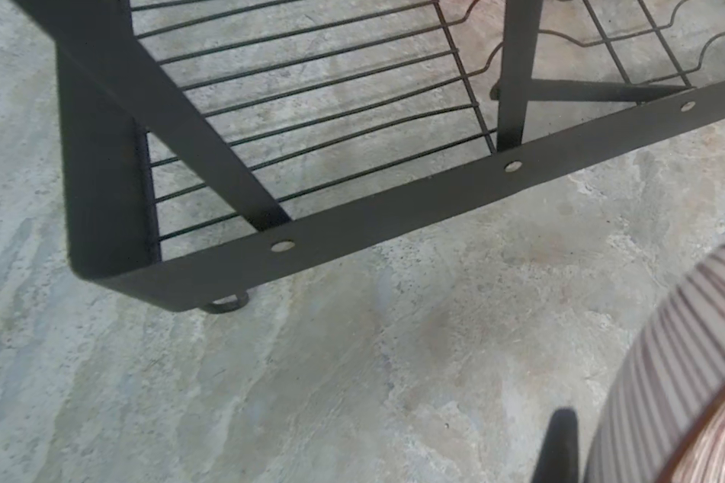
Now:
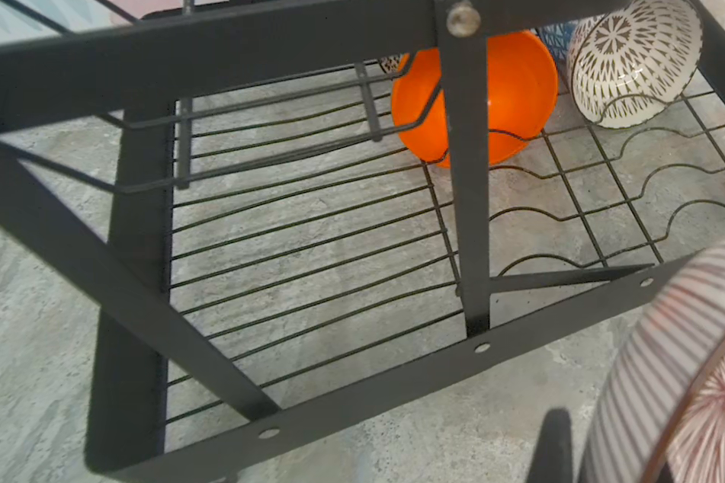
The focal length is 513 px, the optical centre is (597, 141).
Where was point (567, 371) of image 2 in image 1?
[593, 202]
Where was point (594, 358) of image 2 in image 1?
[620, 190]
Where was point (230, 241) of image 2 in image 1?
[205, 54]
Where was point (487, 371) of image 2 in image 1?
[509, 198]
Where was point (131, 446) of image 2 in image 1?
[125, 255]
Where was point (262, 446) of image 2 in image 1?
[275, 261]
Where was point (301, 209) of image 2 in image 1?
[285, 25]
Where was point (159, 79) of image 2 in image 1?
moved
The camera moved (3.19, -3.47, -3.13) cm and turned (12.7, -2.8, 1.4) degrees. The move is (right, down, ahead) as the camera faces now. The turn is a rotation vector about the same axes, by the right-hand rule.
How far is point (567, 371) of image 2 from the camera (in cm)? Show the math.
Match in image 1: (593, 202)
Lens distortion: small, but non-square pixels can throw off triangulation
Estimated depth ≈ 31.4 cm
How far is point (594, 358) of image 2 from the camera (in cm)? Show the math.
Match in image 1: (620, 190)
Lens distortion: small, but non-square pixels can throw off triangulation
Estimated depth ≈ 32.1 cm
